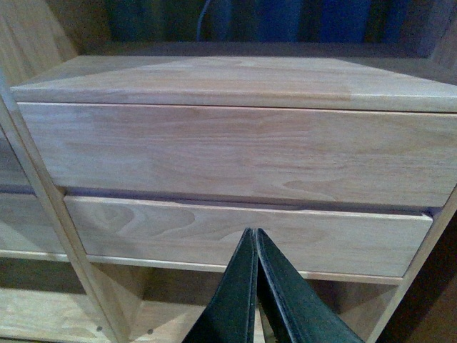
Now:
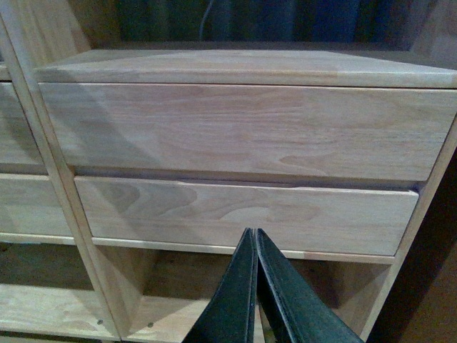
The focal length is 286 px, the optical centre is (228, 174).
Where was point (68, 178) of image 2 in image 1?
[57, 198]
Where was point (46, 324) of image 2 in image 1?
[45, 330]
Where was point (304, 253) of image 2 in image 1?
[308, 273]
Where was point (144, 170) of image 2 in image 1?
[138, 191]
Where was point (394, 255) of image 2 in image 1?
[402, 276]
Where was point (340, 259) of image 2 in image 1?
[345, 279]
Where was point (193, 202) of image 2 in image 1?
[191, 224]
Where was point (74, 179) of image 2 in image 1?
[64, 200]
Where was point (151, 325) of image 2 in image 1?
[150, 332]
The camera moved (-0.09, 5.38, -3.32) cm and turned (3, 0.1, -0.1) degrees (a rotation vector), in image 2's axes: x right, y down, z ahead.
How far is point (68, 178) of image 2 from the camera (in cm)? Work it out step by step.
Match in image 1: (57, 198)
Lens distortion: small
Corrected for the turn = (57, 198) rotated by (-3, -0.1, 0.1) degrees = (55, 213)
Shift in y = 213 - 178 = 35 px
Pixels from centre = 213 - 174 = 39 px
Depth = (focal length * move down - pixels from centre * move ahead) / shift = (286 * 5.38 - 39 * (-3.32)) / 35 = (1538.68 - (-129.48)) / 35 = 1668.16 / 35 = 47.7 cm
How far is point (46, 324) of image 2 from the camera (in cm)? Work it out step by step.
Match in image 1: (45, 330)
Lens distortion: small
Corrected for the turn = (45, 330) rotated by (-3, -0.1, 0.1) degrees = (38, 350)
Shift in y = 350 - 324 = 26 px
Pixels from centre = 350 - 174 = 176 px
Depth = (focal length * move down - pixels from centre * move ahead) / shift = (286 * 5.38 - 176 * (-3.32)) / 26 = (1538.68 - (-584.32)) / 26 = 2123 / 26 = 81.7 cm
